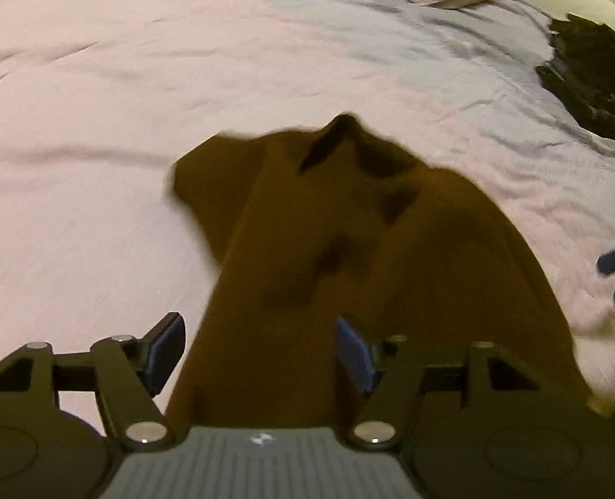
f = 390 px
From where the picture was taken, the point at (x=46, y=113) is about 36.8 centimetres away.
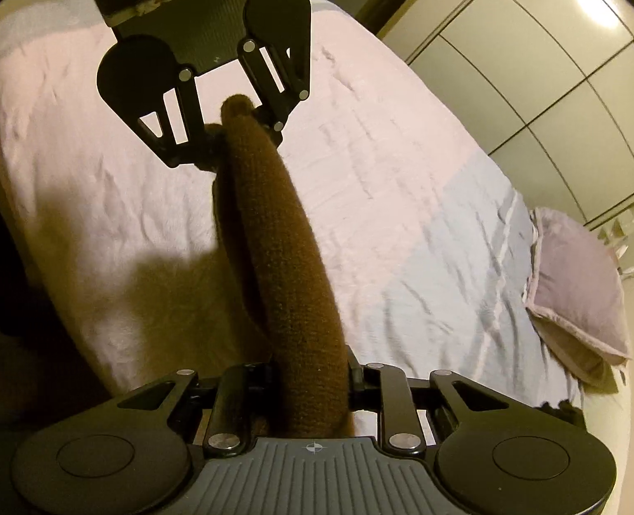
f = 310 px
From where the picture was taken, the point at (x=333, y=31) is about 83.2 centimetres away.
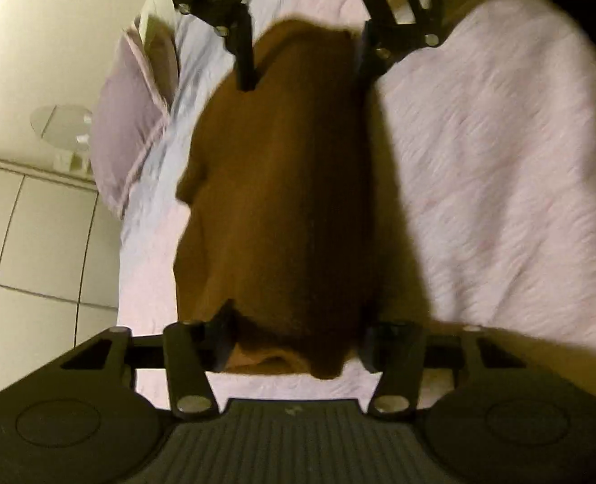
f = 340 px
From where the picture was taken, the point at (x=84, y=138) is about 152.9 centimetres away.
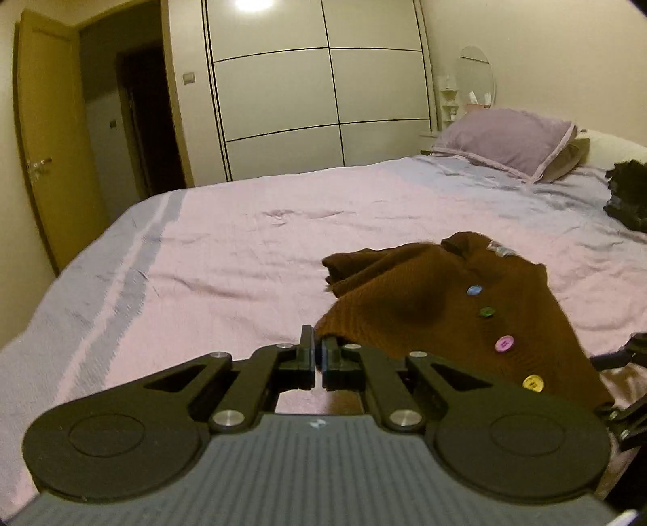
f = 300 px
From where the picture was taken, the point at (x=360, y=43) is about 161.6 centimetres away.
